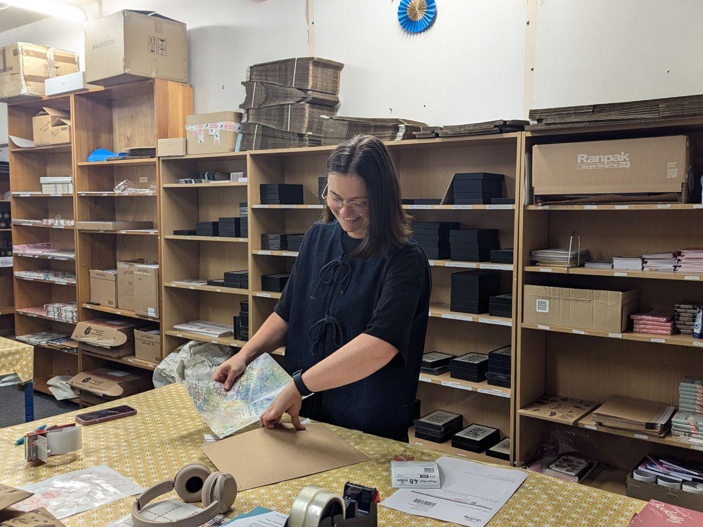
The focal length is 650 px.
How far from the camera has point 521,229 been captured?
112 inches

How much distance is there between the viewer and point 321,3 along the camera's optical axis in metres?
3.86

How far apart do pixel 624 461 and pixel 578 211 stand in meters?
1.19

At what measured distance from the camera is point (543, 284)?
10.2 feet

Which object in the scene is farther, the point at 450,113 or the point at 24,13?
the point at 24,13

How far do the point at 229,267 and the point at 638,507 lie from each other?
3413 millimetres

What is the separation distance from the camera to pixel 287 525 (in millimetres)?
1087

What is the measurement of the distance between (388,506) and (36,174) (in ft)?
17.6

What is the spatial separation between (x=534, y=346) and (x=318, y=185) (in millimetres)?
1574

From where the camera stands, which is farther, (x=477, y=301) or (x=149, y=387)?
(x=149, y=387)

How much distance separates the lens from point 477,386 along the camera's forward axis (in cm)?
303

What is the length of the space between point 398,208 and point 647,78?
168 centimetres

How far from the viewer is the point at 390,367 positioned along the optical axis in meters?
1.80

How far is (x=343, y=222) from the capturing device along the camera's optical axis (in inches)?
72.6

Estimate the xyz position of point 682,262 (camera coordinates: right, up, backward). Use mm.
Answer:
(1326, 6, -2609)

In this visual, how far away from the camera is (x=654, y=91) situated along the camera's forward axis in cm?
284

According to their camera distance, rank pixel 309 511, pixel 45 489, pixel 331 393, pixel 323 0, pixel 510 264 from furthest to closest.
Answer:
pixel 323 0 → pixel 510 264 → pixel 331 393 → pixel 45 489 → pixel 309 511

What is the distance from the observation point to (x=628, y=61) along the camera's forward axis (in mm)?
2895

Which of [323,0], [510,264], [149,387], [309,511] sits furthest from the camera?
[149,387]

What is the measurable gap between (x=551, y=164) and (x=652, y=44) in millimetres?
712

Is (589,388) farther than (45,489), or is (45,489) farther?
(589,388)

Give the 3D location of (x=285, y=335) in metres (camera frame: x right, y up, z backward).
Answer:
(-0.21, -0.23, -2.05)

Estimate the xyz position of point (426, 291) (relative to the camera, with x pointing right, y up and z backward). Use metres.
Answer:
(0.21, -0.08, -1.84)
